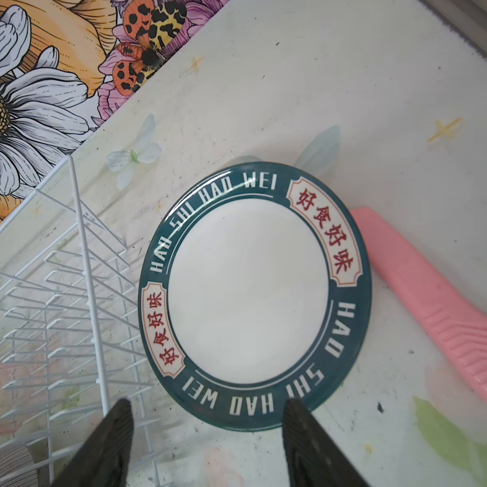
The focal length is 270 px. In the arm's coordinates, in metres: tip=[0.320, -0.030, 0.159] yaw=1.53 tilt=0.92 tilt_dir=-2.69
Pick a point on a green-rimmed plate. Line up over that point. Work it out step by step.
Green-rimmed plate: pixel (250, 295)
Spot straight below the gripper: (294, 381)
Offset right in the picture ≈ -0.035 m
Offset up in the picture ≈ 0.063 m
Picture right, in the arm's axes = (cos(yaw), sin(yaw)) = (cos(1.53), sin(1.53)) = (0.041, 0.999)
Picture up, in the arm's axes = (-sin(yaw), cos(yaw)) = (-0.999, 0.041)
Move = offset right × picture right + offset up × picture up = -0.035 × (0.041, 0.999) + 0.063 × (-0.999, 0.041) = (-0.064, -0.032) m
New position = tip + move = (0.320, -0.030) + (-0.064, -0.032) = (0.256, -0.062) m
Length of the move = √((-0.064)² + (-0.032)²) = 0.072 m
Lined up before moving (within 0.02 m)? 0.072 ≥ 0.02, so no
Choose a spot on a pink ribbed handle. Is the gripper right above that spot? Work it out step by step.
Pink ribbed handle: pixel (449, 311)
Spot straight below the gripper: (294, 381)
Offset right in the picture ≈ 0.096 m
Offset up in the picture ≈ 0.041 m
Picture right, in the arm's axes = (cos(yaw), sin(yaw)) = (cos(1.53), sin(1.53)) = (0.041, 0.999)
Picture up, in the arm's axes = (-sin(yaw), cos(yaw)) = (-0.999, 0.041)
Move = offset right × picture right + offset up × picture up = 0.096 × (0.041, 0.999) + 0.041 × (-0.999, 0.041) = (-0.037, 0.098) m
New position = tip + move = (0.320, -0.030) + (-0.037, 0.098) = (0.283, 0.068) m
Length of the move = √((-0.037)² + 0.098²) = 0.105 m
Lined up (within 0.02 m)? 0.105 ≥ 0.02, so no
